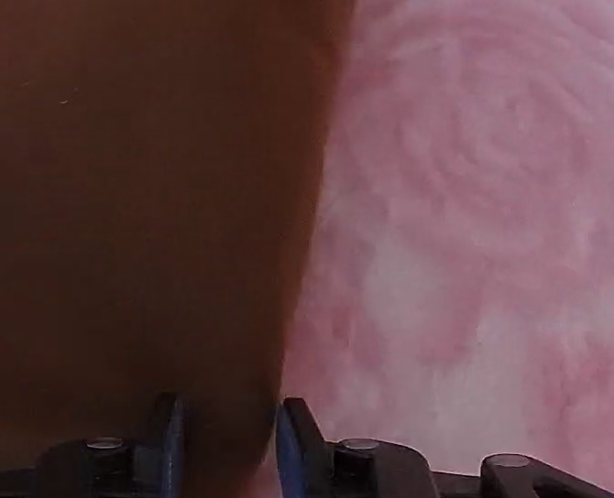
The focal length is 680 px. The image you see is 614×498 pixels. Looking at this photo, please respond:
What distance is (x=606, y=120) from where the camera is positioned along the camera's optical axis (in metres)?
0.215

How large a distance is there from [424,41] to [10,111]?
0.458 ft

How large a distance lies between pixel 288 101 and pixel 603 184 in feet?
0.344

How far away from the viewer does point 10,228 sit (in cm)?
16.4

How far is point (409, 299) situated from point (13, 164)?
0.114 m

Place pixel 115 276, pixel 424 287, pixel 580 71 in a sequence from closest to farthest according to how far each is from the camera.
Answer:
pixel 115 276, pixel 424 287, pixel 580 71

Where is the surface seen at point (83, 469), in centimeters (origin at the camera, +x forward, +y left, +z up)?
(8.3, 2.9, -2.9)

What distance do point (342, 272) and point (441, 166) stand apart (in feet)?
0.157

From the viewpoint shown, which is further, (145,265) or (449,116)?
(449,116)

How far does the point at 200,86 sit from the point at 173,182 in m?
0.029

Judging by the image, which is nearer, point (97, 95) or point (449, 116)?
point (97, 95)

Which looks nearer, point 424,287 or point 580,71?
point 424,287

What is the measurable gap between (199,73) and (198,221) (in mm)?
42

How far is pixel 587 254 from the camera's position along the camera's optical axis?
0.632 ft

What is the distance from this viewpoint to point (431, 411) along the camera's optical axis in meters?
0.174

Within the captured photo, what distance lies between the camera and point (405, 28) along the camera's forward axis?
0.231 meters

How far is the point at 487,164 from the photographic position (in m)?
0.206

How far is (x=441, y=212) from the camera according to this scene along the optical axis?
0.199m

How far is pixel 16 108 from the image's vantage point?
0.172 meters

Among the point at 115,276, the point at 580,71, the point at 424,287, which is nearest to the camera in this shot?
the point at 115,276

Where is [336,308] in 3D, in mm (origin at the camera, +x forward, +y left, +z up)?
(184, -8, -16)

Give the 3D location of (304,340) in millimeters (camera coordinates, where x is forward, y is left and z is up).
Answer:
(180, 0, -24)

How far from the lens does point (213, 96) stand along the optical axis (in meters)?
0.177
